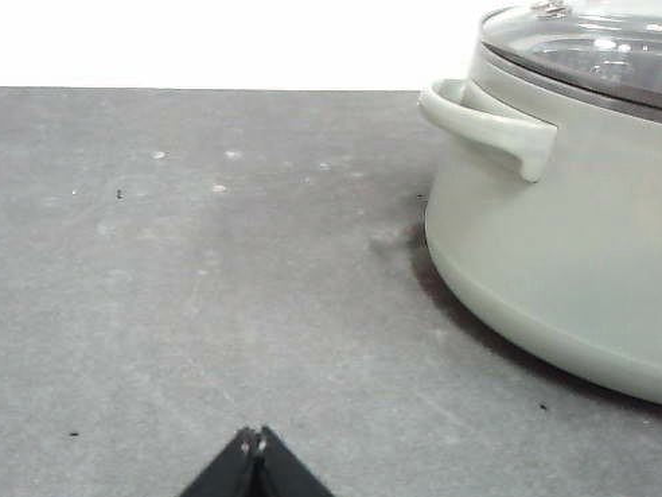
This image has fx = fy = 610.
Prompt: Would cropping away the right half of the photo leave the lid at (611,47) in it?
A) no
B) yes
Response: A)

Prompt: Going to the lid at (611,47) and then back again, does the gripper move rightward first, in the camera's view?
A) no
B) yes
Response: B)

